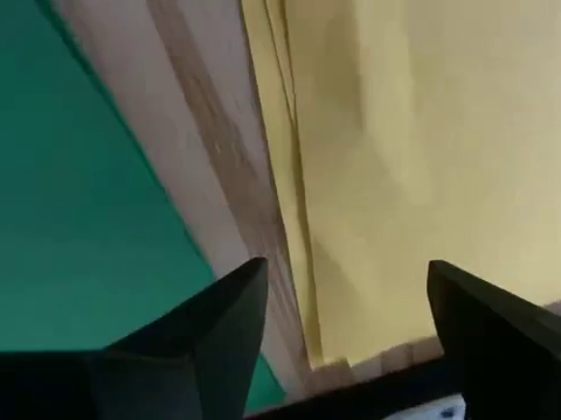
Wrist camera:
Operator: Hey, the gripper's getting a bit close to the yellow paper at 492,111 — which way should it scoot sideways to back off?
1: left 2: right
Robot: 1
Operator: robot gripper, avoid the yellow paper at 492,111: which vertical image direction?
1: down 2: up
Robot: 1
